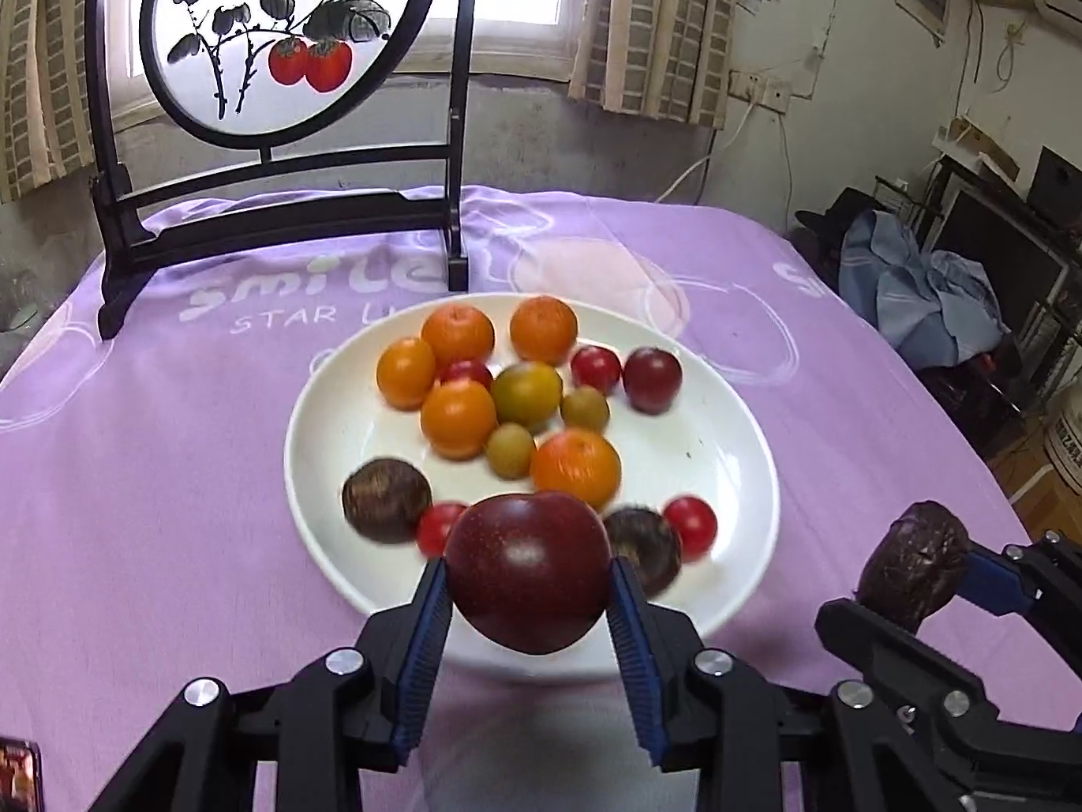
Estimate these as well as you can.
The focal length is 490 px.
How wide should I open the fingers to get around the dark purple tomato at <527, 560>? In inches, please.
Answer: 1.5in
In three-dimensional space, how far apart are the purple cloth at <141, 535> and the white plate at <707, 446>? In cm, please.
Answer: 33.3cm
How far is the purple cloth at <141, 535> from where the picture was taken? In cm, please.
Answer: 20.0cm
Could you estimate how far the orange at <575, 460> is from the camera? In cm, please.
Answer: 22.2cm
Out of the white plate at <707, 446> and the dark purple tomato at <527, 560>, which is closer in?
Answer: the dark purple tomato
